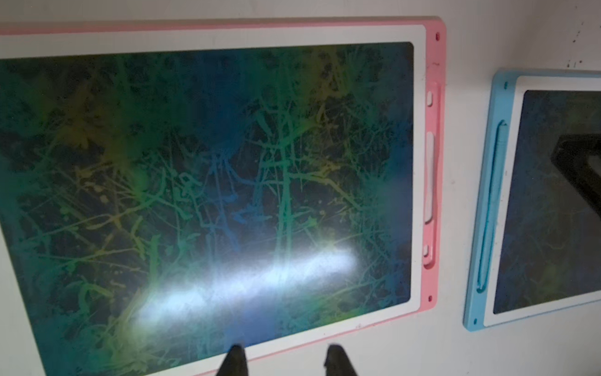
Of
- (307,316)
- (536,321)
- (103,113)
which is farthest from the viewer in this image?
(536,321)

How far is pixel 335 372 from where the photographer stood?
83 mm

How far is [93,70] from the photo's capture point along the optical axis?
0.144 meters

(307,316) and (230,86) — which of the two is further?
(307,316)

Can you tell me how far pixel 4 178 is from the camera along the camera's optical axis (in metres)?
0.141

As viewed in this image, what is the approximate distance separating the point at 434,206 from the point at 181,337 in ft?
0.615

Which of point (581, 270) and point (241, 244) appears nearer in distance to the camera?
point (241, 244)

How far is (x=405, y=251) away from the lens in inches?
8.83

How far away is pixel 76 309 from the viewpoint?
163 mm

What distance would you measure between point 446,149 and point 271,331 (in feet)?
0.548

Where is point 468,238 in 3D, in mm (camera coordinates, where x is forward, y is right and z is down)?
(245, 129, 37)

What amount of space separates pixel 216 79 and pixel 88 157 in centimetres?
7.4

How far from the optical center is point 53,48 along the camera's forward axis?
13.8 centimetres

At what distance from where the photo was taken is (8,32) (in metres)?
0.132

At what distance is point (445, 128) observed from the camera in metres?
0.217

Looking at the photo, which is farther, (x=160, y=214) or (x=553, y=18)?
(x=553, y=18)

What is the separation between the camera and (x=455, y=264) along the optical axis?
0.245m

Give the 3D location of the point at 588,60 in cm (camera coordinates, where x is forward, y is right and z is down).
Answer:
(24.7, 22.2, -9.3)

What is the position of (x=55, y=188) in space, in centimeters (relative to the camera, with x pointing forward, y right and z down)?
(14.9, -12.3, 0.0)

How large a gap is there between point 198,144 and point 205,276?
73 mm

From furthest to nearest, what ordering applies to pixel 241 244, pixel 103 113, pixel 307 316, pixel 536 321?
pixel 536 321 → pixel 307 316 → pixel 241 244 → pixel 103 113

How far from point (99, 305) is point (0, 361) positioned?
5.4 centimetres

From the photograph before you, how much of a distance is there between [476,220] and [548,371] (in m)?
0.189
